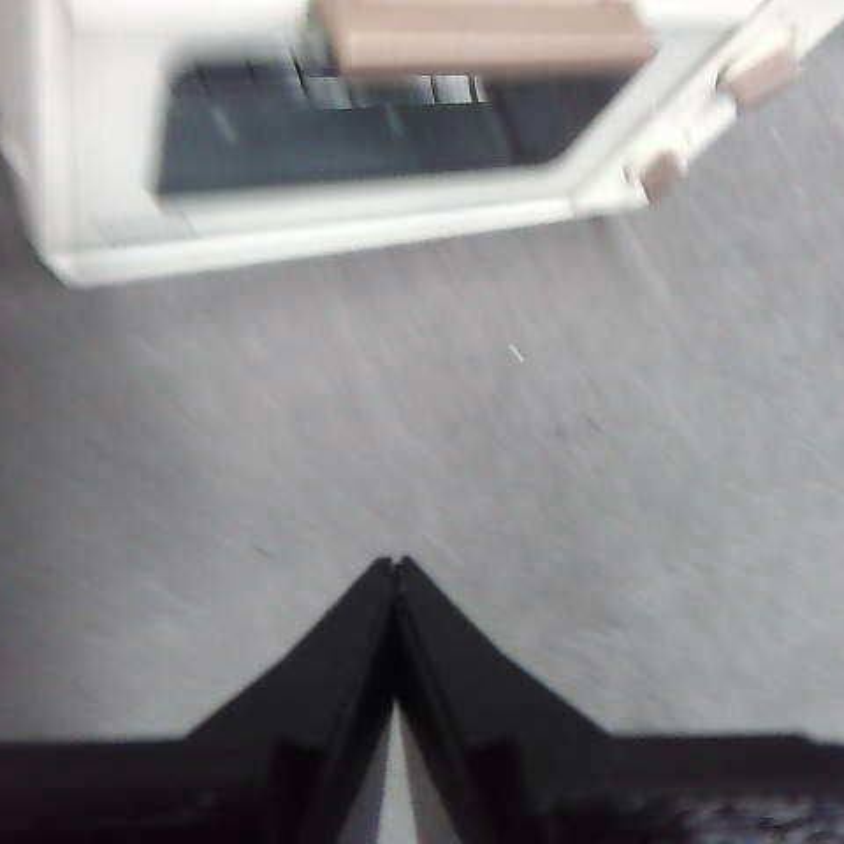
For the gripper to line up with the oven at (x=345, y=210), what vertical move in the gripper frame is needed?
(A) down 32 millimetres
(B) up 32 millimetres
B
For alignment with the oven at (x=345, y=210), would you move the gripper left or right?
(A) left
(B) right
A
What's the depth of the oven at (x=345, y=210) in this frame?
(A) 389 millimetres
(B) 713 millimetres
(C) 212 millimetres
A
